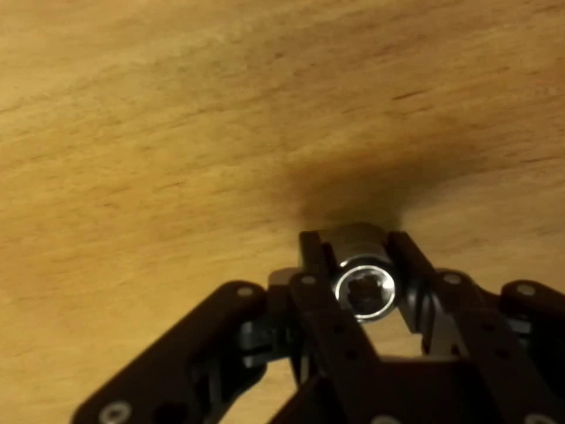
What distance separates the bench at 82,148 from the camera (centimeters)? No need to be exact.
17
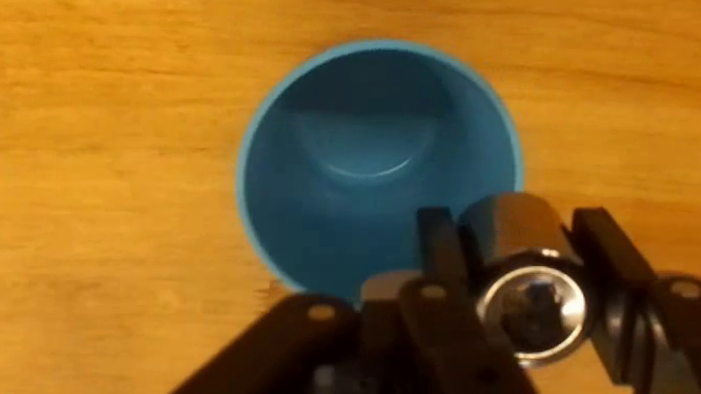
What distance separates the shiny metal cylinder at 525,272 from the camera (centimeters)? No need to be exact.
14
